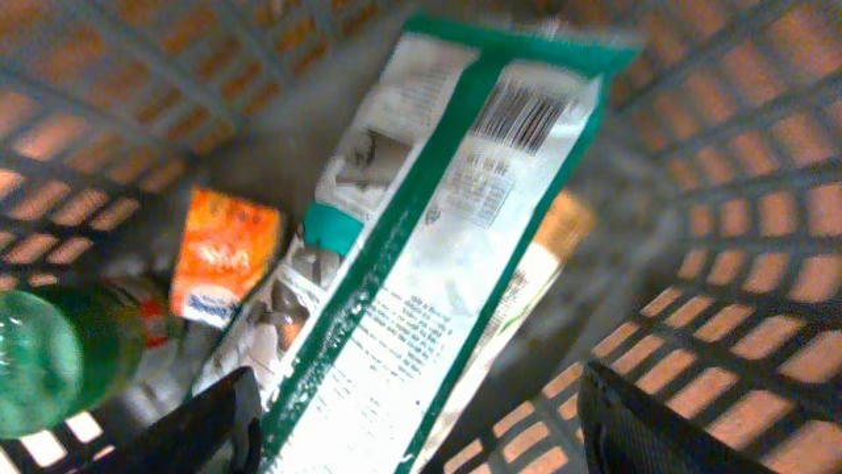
The answer for where the green round lid @ (x=42, y=368) is vertically in the image relative to the pale green packet @ (x=483, y=104) is down.
If the green round lid @ (x=42, y=368) were picked up and set down at the pale green packet @ (x=483, y=104), it would have traveled across the image to the right.
